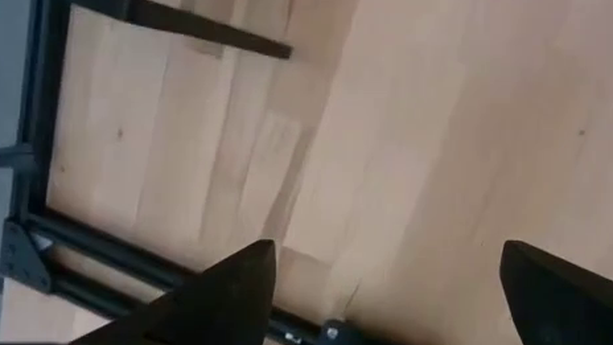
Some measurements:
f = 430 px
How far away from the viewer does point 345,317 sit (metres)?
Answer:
0.346 m
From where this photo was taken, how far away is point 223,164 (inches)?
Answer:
14.4 in
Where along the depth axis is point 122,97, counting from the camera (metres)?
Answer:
0.386 m
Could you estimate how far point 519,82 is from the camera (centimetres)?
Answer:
30.1 cm
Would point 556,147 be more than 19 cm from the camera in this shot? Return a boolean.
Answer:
True
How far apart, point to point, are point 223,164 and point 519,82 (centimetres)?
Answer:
24.0 cm
